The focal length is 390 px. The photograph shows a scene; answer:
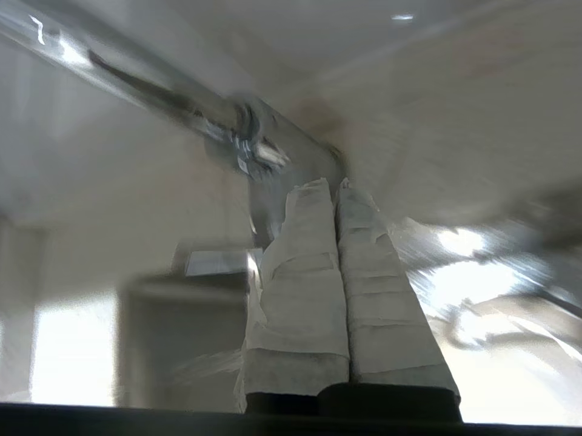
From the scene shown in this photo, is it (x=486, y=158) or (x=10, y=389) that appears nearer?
(x=486, y=158)

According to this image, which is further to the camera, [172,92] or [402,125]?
[402,125]

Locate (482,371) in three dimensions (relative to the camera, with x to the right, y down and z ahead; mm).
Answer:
(200, 160, 410)

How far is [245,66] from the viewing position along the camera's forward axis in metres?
0.301

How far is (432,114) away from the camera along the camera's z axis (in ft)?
1.019

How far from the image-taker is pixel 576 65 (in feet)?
0.955

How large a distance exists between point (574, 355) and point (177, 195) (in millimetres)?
423

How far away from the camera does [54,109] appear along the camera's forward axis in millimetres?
304

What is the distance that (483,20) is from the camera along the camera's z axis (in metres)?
0.307

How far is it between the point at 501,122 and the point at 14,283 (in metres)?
0.560

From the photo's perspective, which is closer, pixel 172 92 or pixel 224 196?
pixel 172 92

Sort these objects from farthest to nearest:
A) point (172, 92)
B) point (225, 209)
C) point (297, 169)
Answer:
1. point (225, 209)
2. point (297, 169)
3. point (172, 92)

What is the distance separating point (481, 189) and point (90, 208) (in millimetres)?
417

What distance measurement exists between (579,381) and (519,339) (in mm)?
60

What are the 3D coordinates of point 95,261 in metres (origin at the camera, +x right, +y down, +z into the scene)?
(-0.228, 0.050, 0.459)

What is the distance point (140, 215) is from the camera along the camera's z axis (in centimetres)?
43.0

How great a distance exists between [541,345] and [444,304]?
98 mm

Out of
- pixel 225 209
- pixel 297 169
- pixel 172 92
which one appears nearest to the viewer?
pixel 172 92

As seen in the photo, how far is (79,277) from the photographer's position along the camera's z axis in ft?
1.540

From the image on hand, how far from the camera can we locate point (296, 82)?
319mm

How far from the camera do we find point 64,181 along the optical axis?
419mm

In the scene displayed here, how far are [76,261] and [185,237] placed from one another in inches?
7.18

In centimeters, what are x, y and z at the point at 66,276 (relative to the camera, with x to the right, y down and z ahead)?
(-27.4, 7.2, 48.2)
